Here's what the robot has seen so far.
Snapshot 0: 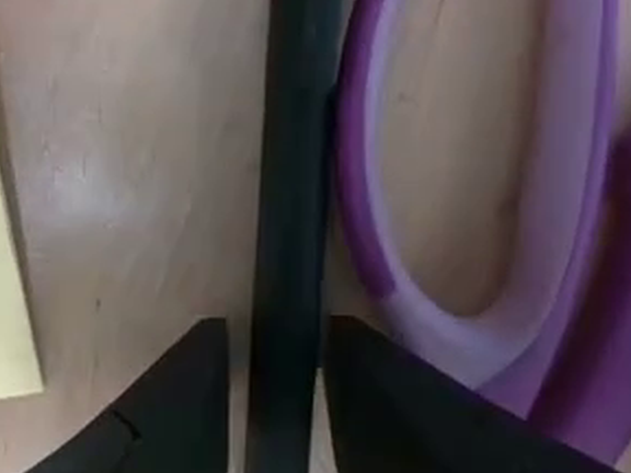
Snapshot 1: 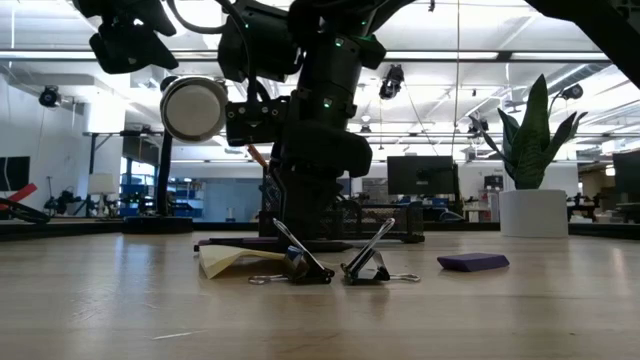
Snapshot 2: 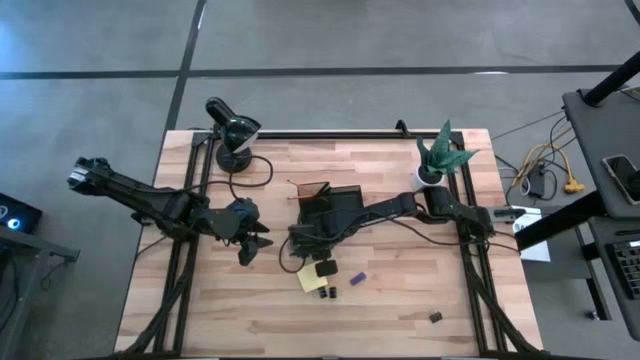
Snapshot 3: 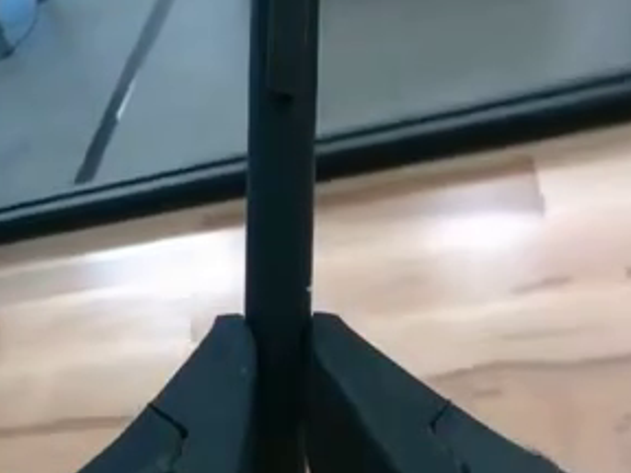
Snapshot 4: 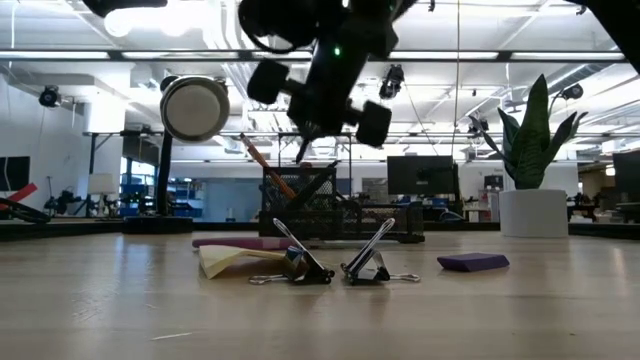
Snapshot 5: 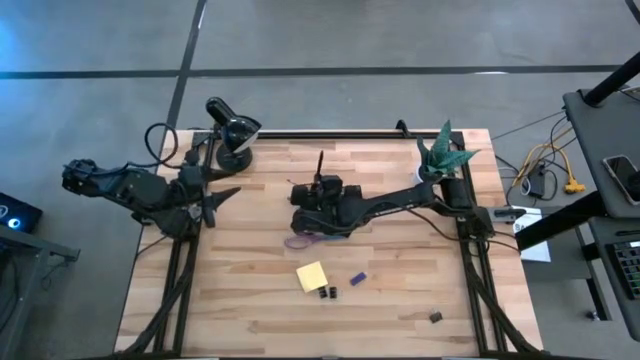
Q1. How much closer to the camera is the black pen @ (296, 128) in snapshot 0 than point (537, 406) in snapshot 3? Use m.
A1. 0.175m.

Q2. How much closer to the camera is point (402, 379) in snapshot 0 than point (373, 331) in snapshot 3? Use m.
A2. 0.226m.

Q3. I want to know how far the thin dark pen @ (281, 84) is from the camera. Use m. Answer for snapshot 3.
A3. 0.101m.

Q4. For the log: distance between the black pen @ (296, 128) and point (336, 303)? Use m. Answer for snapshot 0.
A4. 0.026m.

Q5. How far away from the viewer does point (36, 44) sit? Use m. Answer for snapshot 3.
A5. 3.032m.

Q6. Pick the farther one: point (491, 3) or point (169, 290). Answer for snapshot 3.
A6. Point (491, 3).

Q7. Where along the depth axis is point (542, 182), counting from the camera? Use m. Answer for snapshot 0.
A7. 0.100m.

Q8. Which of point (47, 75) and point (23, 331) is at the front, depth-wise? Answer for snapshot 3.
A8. Point (23, 331).

